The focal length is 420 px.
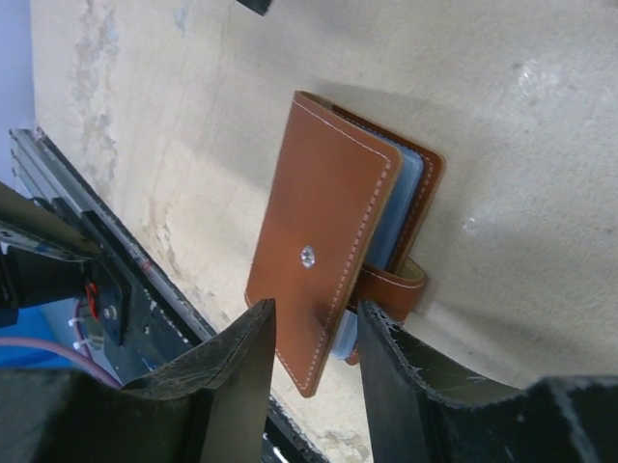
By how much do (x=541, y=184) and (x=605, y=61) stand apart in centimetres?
3.7

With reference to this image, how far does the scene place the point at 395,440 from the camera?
6.3cm

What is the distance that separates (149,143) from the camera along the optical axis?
31.4 centimetres

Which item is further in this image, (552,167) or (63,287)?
(63,287)

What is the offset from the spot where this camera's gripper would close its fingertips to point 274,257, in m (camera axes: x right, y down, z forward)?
(-0.017, -0.017, 0.037)

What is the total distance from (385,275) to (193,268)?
17.7 centimetres

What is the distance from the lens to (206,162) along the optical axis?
262 millimetres

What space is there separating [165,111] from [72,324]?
331mm

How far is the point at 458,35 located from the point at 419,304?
98mm

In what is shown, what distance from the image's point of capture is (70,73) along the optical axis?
416 mm

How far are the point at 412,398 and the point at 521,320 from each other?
92 mm

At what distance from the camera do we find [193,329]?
0.309 m

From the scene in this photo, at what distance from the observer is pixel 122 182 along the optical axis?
362mm

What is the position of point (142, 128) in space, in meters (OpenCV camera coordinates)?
(-0.126, -0.078, 0.320)

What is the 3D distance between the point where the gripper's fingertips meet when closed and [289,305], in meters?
0.029

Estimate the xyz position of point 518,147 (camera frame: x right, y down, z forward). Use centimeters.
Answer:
(6.6, -2.7, 13.0)

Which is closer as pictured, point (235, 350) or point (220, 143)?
point (235, 350)

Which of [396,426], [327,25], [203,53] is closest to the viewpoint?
[396,426]

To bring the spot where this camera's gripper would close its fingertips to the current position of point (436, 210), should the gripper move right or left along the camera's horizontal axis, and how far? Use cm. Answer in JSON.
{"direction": "right", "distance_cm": 4.5}

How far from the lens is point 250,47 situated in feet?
0.710

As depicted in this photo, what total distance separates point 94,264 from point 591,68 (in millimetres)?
416

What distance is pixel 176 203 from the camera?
298 mm

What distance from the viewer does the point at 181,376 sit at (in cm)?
7.5

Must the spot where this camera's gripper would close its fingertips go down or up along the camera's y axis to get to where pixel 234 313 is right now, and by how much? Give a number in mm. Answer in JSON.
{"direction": "down", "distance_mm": 24}

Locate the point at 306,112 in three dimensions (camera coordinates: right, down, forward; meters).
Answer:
(-0.001, -0.046, 0.164)

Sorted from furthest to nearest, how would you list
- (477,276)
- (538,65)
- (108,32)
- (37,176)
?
(37,176)
(108,32)
(477,276)
(538,65)

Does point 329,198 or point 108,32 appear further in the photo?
point 108,32
